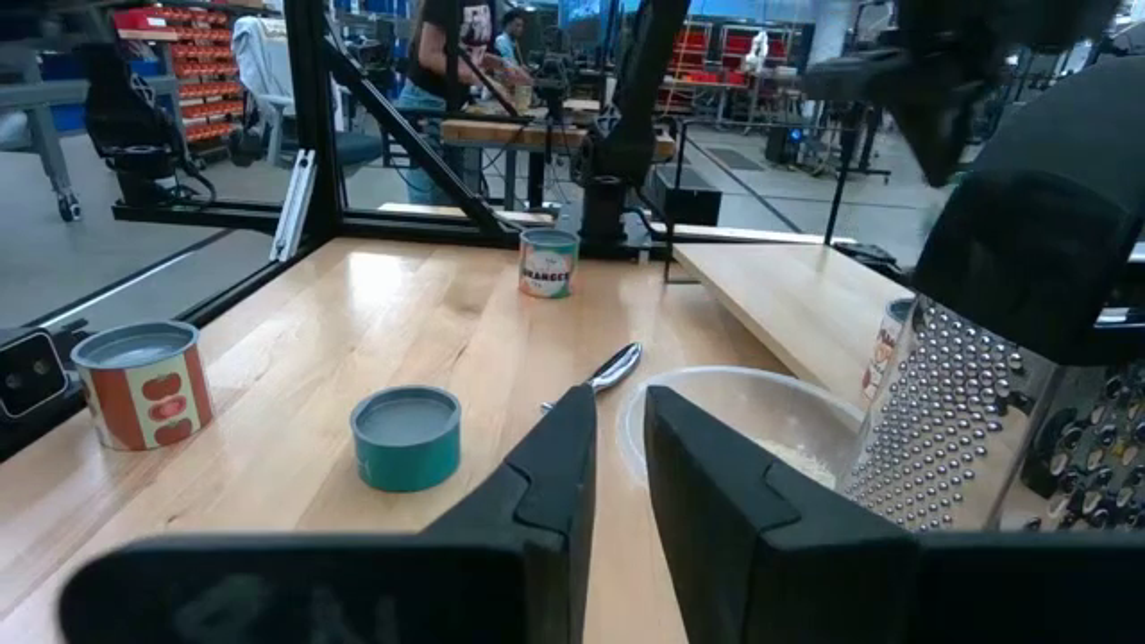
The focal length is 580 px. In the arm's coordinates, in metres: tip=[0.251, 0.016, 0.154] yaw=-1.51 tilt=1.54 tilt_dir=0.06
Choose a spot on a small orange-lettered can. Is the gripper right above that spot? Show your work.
Small orange-lettered can: at (136, 360)
Going straight down, the gripper lands: below the image
Offset right in the image: about -0.267 m
Offset up in the image: about 0.215 m
Image right, in the arm's axes = (cos(yaw), sin(yaw)) = (cos(-1.51), sin(-1.51)) = (0.061, -0.998)
Image up, in the arm's axes = (-sin(yaw), cos(yaw)) = (0.998, 0.061)
Move = offset right * image right + offset up * image up = -0.267 * (0.061, -0.998) + 0.215 * (0.998, 0.061) = (0.198, 0.280) m
Target = tip + move = (0.251, 0.016) + (0.198, 0.280) = (0.449, 0.296) m
Distance to move = sqrt(0.198^2 + 0.280^2) = 0.343 m
Lined up (within 0.02 m)? 0.343 >= 0.02, so no
